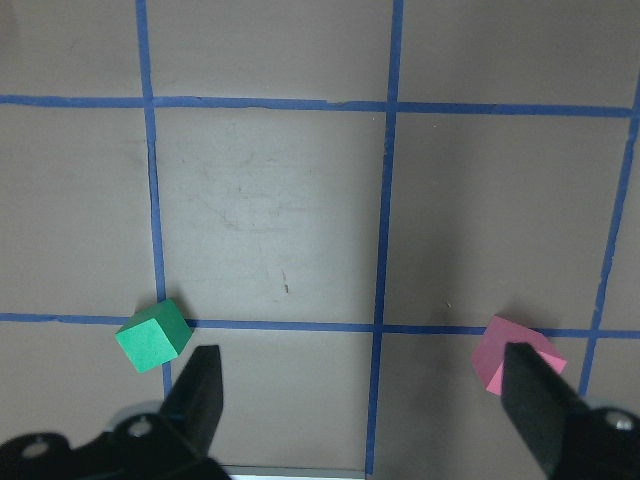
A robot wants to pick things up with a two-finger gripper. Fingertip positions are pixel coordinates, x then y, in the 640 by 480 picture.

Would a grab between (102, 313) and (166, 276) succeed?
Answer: No

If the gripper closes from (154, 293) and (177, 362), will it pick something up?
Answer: Yes

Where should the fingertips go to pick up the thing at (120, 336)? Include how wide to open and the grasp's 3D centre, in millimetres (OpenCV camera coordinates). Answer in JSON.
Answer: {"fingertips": [[120, 315], [192, 352]], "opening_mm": 86, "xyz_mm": [-184, 102, 501]}

